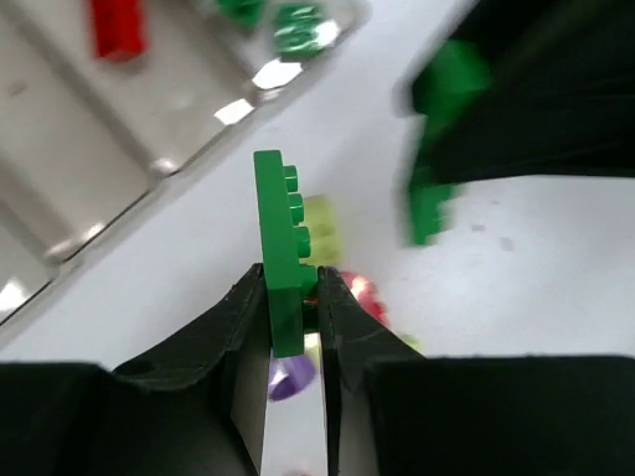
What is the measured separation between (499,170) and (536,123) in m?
0.018

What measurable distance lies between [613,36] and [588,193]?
0.307 metres

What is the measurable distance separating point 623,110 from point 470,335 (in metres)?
0.280

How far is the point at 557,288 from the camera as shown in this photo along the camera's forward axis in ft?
1.286

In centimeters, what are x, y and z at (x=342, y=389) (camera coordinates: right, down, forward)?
(0.2, 1.3, 4.2)

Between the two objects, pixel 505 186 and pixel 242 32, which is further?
pixel 505 186

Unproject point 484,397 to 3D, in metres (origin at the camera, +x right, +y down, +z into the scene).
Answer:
(0.011, 0.011, 0.033)

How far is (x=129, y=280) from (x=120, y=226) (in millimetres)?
39

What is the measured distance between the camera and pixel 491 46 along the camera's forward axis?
159 millimetres

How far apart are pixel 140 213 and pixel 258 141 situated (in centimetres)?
9.6

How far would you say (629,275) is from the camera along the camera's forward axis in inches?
15.81

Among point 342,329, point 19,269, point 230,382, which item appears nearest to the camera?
point 230,382

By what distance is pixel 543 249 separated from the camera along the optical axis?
15.21 inches

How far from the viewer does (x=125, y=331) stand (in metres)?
0.343

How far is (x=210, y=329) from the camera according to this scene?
0.095 meters

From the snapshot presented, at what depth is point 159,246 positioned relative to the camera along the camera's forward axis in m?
0.340

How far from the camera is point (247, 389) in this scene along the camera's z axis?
8.9 cm

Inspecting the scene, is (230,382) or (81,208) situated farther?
(81,208)

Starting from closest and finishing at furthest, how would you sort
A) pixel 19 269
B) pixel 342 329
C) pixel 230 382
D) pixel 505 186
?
pixel 230 382
pixel 342 329
pixel 19 269
pixel 505 186

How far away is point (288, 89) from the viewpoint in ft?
1.119

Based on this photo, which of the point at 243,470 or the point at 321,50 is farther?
the point at 321,50

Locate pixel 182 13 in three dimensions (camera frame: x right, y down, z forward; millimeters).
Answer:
(-91, -153, 322)

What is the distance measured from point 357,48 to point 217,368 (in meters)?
0.316
